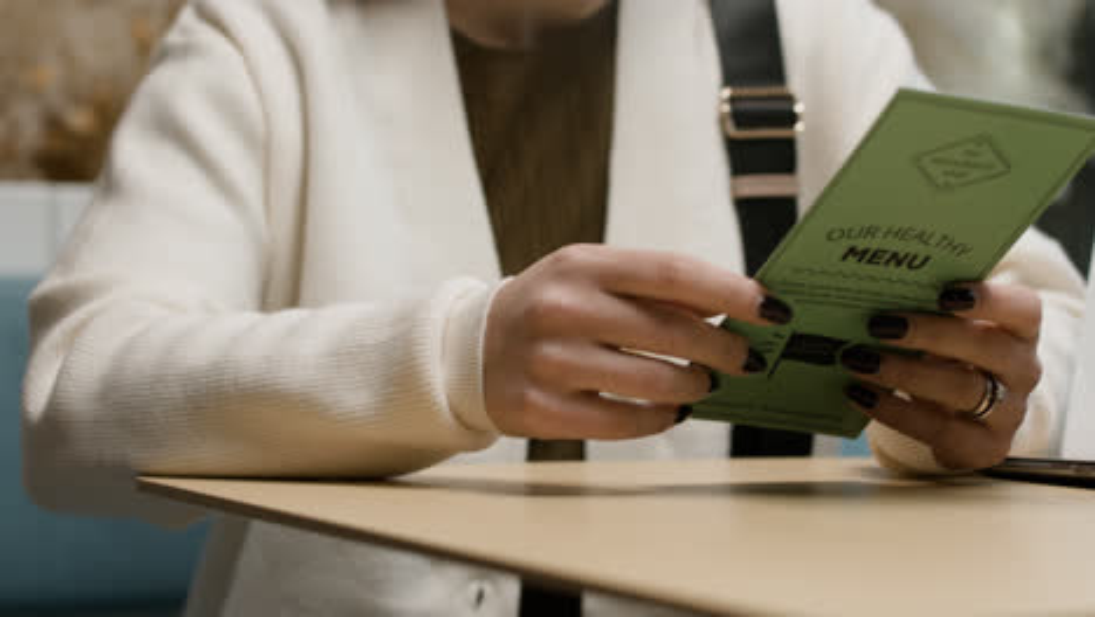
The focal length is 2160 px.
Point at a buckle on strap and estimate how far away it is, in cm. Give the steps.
Pixel: (759, 129)
Edge pixels: (719, 108), (803, 122)
Size in the image = √((803 - 719)² + (122 - 108)²) = 85 px
Real size ≈ 4.6 cm
Distance = focal length · real size / size in the image = 2160 · 4.6 / 85 = 116.9 cm
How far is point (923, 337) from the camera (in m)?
0.797
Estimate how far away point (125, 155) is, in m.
1.050
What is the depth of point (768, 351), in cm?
78.1
